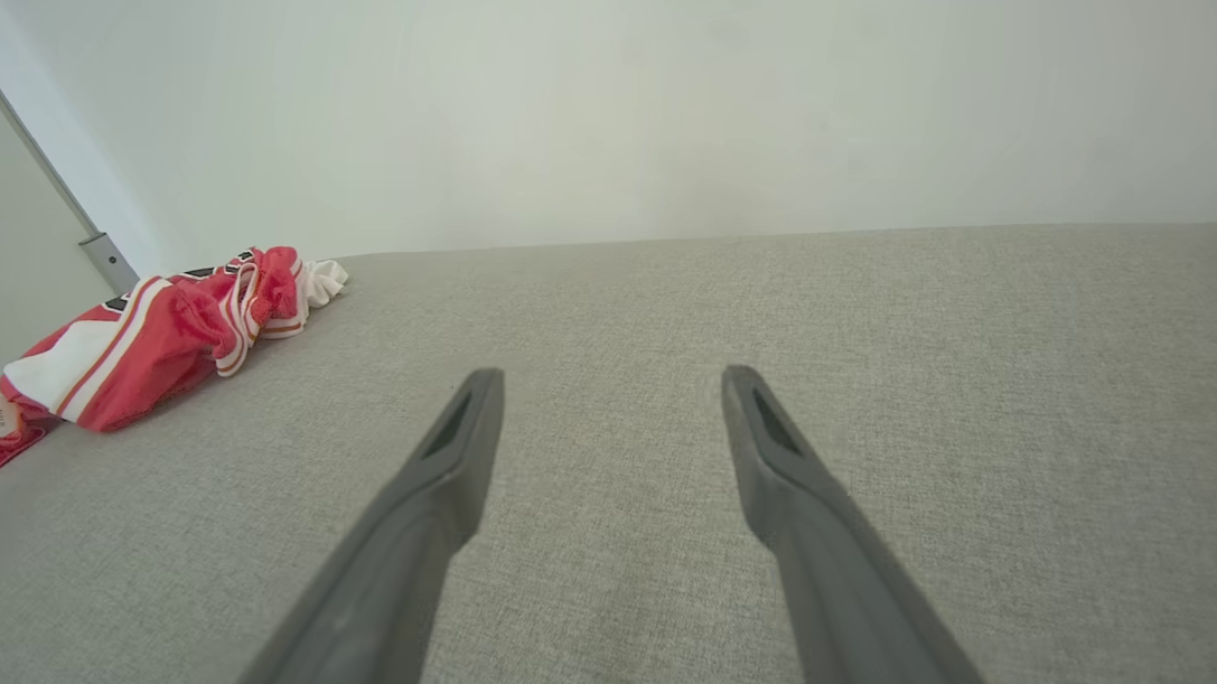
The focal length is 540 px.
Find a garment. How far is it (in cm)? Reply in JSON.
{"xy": [167, 335], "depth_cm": 31.1}
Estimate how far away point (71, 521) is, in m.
0.268
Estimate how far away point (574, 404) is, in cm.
24.5
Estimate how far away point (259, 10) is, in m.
0.595
